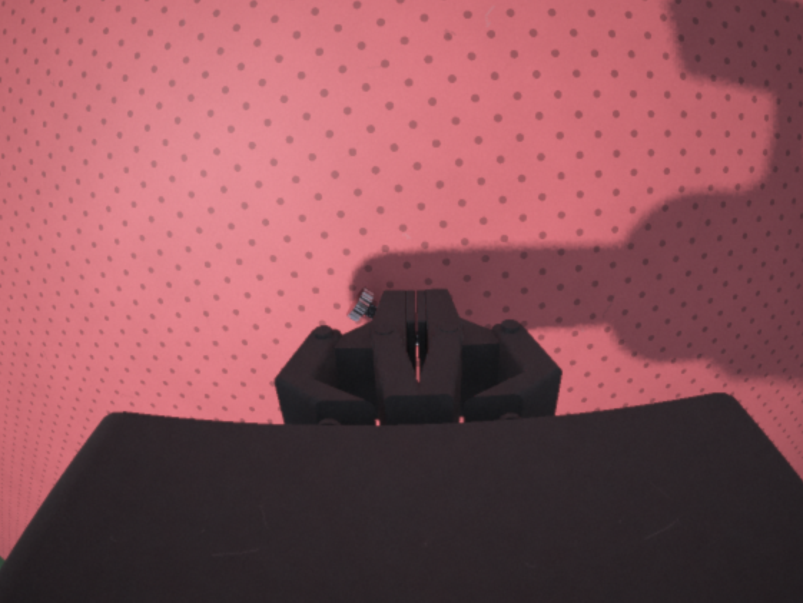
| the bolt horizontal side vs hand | Left |
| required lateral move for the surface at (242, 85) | Left |
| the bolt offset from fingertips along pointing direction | 1.0cm |
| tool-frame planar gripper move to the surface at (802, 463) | Right by 24.8cm, down by 12.6cm |
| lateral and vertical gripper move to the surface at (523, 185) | Right by 3.5cm, up by 3.9cm |
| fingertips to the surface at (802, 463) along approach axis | 1.1cm |
